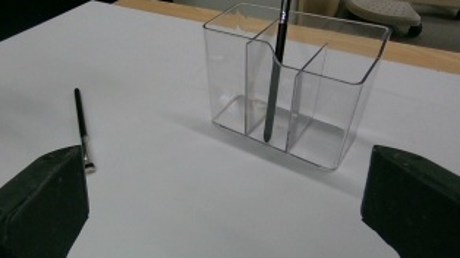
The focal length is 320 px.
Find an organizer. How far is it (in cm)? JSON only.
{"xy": [333, 47], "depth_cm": 25.7}
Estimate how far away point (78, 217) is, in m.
0.087
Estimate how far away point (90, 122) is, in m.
0.345
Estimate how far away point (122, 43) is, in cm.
48.7
